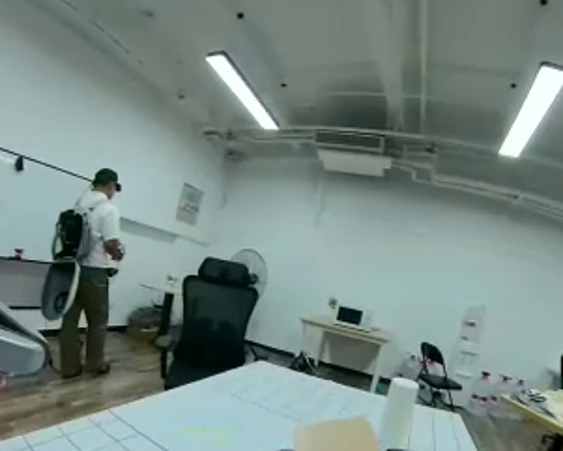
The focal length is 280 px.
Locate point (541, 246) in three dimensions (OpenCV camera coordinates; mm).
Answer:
(3453, 44, 2889)

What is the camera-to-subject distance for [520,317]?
8.836 feet

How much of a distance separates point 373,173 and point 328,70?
1507 mm

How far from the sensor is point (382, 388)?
2982 millimetres

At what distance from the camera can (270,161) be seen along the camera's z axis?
16.666ft

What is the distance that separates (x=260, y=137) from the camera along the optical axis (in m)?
4.347

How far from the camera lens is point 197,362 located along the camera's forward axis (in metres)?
1.742

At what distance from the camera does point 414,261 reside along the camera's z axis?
3560 millimetres

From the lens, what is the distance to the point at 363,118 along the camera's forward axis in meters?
3.858

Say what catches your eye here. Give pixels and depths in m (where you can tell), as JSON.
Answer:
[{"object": "person", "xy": [90, 272], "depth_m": 2.099}, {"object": "whiteboard", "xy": [10, 203]}]

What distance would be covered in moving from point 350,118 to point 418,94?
3.410 feet

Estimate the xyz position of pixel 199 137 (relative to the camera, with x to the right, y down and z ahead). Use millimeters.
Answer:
(-1288, -1392, 4622)

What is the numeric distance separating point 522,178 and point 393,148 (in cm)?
183.8

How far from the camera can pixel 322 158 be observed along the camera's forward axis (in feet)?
13.272

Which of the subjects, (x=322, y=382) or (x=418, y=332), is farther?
(x=418, y=332)

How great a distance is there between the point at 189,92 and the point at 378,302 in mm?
3865

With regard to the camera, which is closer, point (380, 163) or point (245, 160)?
point (380, 163)

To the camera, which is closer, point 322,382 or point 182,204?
point 322,382
